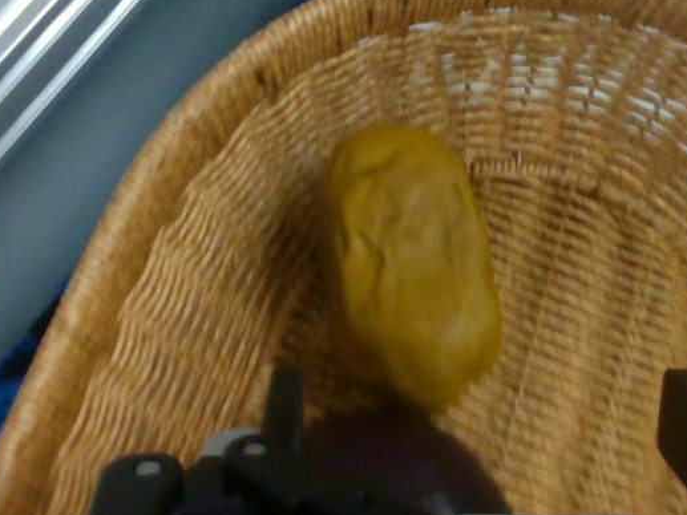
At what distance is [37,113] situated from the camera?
465 millimetres

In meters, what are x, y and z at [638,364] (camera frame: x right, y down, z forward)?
(0.102, 0.037, 0.279)

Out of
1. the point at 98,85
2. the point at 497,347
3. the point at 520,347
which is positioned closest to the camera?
the point at 497,347

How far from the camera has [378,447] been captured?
8.52 inches

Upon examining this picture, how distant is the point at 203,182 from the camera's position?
0.260 metres

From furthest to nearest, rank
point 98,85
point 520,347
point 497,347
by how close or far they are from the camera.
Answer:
1. point 98,85
2. point 520,347
3. point 497,347

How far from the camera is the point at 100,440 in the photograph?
0.794 feet

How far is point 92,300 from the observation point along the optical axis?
22.9 centimetres

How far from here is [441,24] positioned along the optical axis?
0.271 metres

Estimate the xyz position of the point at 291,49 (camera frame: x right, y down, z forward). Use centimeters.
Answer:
(-1.6, -6.6, 25.4)

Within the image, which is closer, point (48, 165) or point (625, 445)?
point (625, 445)

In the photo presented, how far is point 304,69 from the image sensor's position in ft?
0.867

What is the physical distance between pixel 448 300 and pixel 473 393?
59 millimetres

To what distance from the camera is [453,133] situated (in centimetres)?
30.0

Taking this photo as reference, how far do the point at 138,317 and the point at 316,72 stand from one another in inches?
3.90

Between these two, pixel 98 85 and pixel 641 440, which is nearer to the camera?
pixel 641 440

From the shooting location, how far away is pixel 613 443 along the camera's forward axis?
0.271 metres

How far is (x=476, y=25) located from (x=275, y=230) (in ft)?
0.327

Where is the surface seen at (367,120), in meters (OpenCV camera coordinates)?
(0.009, -0.050, 0.293)

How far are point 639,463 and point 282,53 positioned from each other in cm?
17.7

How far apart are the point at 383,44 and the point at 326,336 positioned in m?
0.104

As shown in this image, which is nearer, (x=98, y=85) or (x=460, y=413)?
(x=460, y=413)

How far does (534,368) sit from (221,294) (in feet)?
0.367
